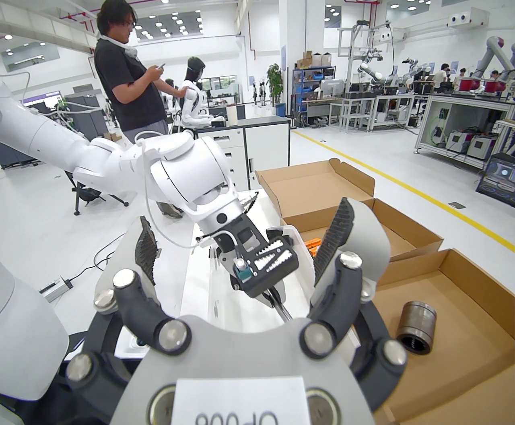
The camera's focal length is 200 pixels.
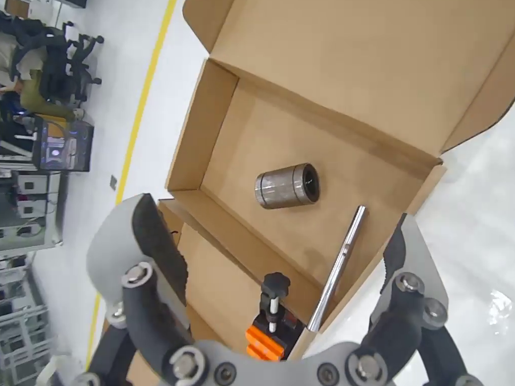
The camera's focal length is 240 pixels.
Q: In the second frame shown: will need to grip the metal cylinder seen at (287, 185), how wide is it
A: About 4.9 centimeters across.
